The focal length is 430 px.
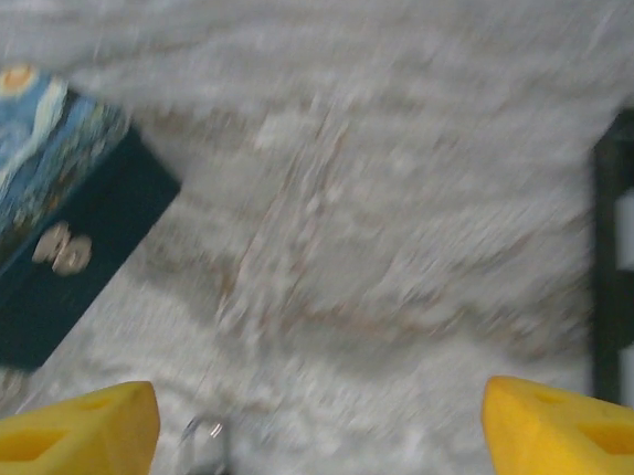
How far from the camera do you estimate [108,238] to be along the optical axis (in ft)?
0.925

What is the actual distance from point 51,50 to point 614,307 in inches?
19.93

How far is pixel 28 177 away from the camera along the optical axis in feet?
0.822

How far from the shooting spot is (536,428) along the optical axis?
73 millimetres

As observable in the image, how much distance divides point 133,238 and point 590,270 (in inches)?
11.46

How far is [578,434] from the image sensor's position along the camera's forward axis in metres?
0.067

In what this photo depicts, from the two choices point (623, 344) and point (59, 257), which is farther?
point (59, 257)

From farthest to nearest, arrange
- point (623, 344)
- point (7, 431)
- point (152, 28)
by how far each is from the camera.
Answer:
point (152, 28) > point (623, 344) > point (7, 431)

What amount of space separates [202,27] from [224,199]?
0.616 feet

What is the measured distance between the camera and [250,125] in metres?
0.335

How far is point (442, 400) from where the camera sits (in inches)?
9.12

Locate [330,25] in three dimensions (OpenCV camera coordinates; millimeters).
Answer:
(12, -179, 363)

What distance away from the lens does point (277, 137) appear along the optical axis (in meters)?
0.325

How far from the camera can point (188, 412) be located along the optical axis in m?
0.254

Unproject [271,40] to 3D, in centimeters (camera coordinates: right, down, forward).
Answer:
(-3.9, -16.9, 36.9)

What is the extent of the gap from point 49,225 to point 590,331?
0.997 feet

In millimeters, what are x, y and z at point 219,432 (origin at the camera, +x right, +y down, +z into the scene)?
(-56, 112, 246)

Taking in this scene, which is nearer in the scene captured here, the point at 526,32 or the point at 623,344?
the point at 623,344

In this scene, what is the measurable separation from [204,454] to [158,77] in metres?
0.303

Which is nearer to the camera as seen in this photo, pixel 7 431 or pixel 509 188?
pixel 7 431

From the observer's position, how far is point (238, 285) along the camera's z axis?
0.282 meters

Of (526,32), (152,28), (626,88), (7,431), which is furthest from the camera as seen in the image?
(152,28)

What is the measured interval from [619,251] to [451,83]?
164 millimetres
